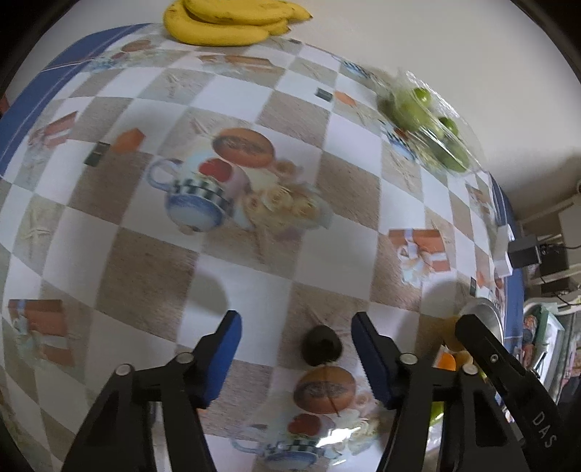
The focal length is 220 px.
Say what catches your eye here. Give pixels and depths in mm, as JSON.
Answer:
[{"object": "dark plum", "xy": [321, 344], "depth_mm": 129}]

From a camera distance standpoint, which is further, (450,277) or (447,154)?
(447,154)

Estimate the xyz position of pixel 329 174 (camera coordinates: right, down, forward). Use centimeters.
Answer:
(3.1, -7.0, 18.2)

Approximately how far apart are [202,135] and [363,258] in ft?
0.544

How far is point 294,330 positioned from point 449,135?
29.9 centimetres

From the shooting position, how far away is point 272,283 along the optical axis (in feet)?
0.483

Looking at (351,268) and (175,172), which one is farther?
(351,268)

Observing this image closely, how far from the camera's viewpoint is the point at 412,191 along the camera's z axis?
216 mm

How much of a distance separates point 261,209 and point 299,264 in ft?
0.155

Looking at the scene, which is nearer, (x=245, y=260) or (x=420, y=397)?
(x=420, y=397)

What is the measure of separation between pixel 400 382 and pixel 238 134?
0.639 ft

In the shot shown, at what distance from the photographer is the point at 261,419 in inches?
4.80

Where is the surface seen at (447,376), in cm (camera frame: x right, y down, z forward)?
(5.9, 4.6, 6.1)

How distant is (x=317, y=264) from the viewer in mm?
161

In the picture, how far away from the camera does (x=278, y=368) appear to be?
0.135m

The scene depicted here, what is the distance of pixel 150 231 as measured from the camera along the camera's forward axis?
0.127 m

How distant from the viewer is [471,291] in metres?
0.225

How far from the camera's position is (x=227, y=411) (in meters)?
0.117
